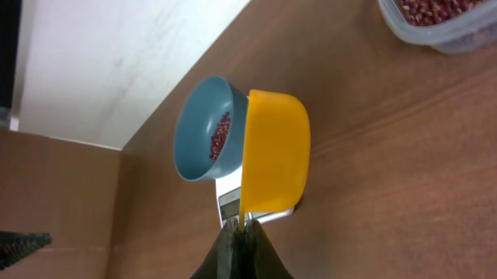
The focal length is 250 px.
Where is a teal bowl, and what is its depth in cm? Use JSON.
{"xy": [216, 99], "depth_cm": 44.2}
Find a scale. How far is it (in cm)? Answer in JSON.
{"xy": [228, 189], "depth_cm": 42.9}
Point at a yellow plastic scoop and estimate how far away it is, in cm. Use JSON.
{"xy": [276, 169], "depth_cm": 10.1}
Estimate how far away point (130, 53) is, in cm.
67.2
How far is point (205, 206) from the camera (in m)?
0.51
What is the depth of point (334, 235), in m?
0.29
